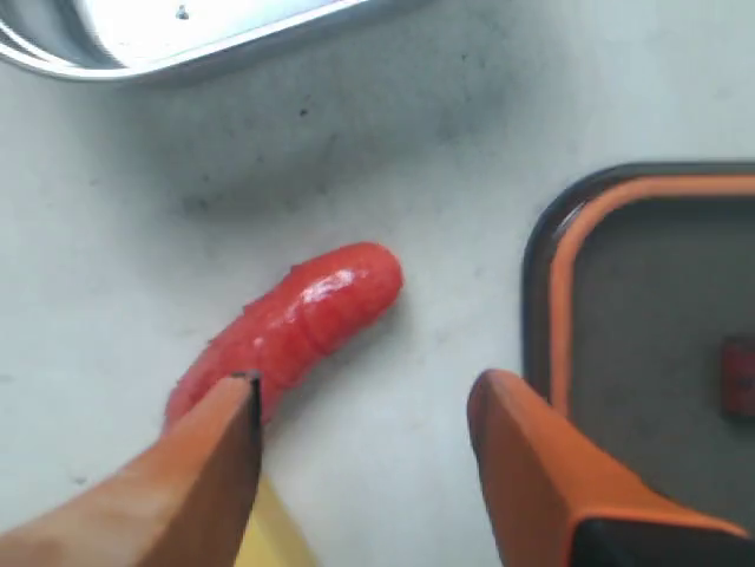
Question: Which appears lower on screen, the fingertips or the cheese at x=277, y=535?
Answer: the cheese at x=277, y=535

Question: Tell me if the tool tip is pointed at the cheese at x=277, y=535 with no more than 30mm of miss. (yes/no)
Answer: no

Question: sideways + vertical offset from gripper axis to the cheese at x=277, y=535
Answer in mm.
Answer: 28 to the left, then 66 down

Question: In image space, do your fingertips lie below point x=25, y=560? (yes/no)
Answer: no

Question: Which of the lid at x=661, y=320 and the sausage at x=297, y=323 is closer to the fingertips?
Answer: sausage

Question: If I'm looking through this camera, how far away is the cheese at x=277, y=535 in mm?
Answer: 174

